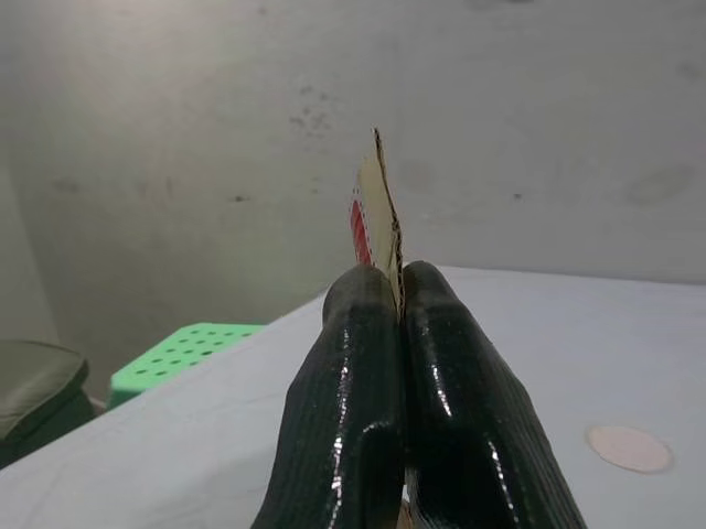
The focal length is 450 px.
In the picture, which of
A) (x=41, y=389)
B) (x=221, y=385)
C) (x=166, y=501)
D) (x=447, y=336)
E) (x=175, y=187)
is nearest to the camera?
(x=447, y=336)

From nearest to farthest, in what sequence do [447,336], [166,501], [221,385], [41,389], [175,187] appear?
[447,336], [166,501], [221,385], [41,389], [175,187]

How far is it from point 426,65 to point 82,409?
0.97 meters

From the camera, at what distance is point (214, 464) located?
1.020 feet

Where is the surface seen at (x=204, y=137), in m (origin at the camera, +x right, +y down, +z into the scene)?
(-0.331, -0.272, 0.998)

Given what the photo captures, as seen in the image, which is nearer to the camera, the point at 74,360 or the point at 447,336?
the point at 447,336

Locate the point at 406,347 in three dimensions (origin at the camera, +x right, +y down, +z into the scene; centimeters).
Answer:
(0.8, 1.4, 7.0)

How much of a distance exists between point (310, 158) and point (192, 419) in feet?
2.02

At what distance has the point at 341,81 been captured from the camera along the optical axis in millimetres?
843

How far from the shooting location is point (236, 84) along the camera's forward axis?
92.2 centimetres

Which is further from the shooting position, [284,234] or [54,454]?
[284,234]

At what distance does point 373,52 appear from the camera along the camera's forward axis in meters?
0.83

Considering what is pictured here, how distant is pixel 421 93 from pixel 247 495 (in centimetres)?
74.1

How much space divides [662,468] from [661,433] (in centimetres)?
4.1

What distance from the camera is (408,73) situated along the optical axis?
82.7cm

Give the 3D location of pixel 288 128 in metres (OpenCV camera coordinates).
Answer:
(-0.129, -0.261, 0.892)

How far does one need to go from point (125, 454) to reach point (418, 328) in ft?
1.12

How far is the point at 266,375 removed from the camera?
17.07 inches

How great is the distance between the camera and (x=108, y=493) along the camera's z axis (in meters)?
0.29

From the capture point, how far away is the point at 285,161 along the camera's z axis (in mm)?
909

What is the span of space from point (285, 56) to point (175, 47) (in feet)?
0.94

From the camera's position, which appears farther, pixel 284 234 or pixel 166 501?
pixel 284 234

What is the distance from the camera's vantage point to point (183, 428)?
35.6 centimetres
